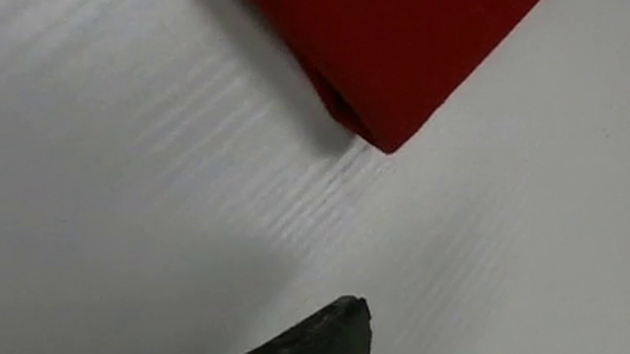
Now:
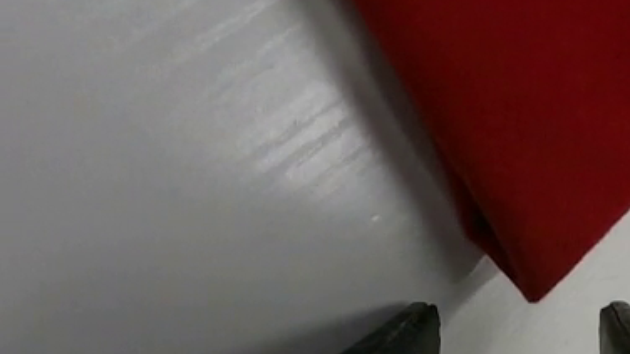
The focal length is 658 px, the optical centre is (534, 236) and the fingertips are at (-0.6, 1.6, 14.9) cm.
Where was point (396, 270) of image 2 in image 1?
[275, 157]
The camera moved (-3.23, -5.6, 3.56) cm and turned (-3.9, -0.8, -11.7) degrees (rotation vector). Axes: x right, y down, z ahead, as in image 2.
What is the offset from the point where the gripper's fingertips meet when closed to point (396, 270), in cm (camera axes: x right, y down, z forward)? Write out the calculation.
Same point in image 1: (275, 157)
Lens distortion: small
Without the rotation = (275, 157) rotated by (3.9, 0.8, 11.7) degrees = (308, 61)
Parallax in y = 61 - 270 = -209 px
Pixels from centre = 61 - 236 = -175 px
Depth = (focal length · move down - pixels from centre · move ahead) / parallax = (658 · (-5.6) - (-175) · 3.56) / (-209) = (-3684.8 - (-623)) / (-209) = -3061.8 / (-209) = 14.6 cm
Right of the camera = (x - centre x) · depth / focal length = (396 - 534) · 14.6 / 658 = -3.1 cm
Down from the camera = (y - centre y) · depth / focal length = (270 - 236) · 14.6 / 658 = 0.8 cm
Offset = (right, down, depth) - fingertips = (-3.1, 0.8, 14.6) - (-0.6, 1.6, 14.9) = (-2.5, -0.8, -0.3) cm
If I closed now, would that point be between the fingertips? maybe
